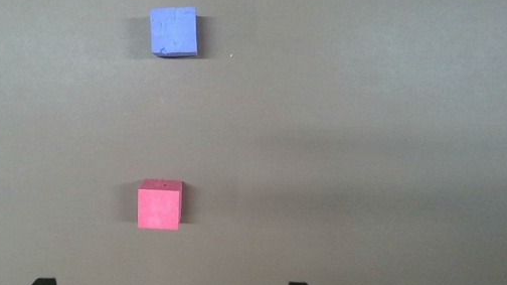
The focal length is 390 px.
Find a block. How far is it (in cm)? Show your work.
Pixel: (172, 25)
Edges: (172, 7), (175, 56)
Size in pixels = sqrt((175 - 172)^2 + (56 - 7)^2) = 49 px
Physical size: about 6.4 cm
Depth = focal length * physical size / size in pixels = 390 * 6.4 / 49 = 50.9 cm
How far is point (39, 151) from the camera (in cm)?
61.5
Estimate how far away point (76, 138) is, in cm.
61.1
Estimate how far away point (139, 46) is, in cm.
58.5
